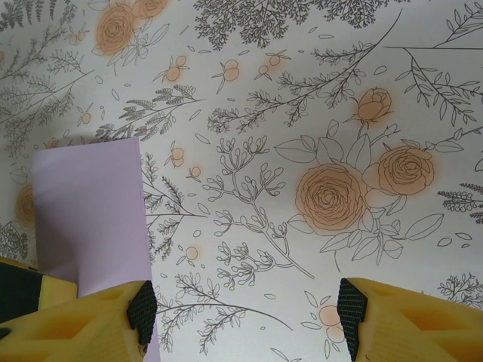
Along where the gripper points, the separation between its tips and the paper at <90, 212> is 13.4 centimeters.
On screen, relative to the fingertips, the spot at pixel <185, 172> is higher.
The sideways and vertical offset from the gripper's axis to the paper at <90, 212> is 12.3 centimeters left and 5.1 centimeters down.
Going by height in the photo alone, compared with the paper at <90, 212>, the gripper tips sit lower.
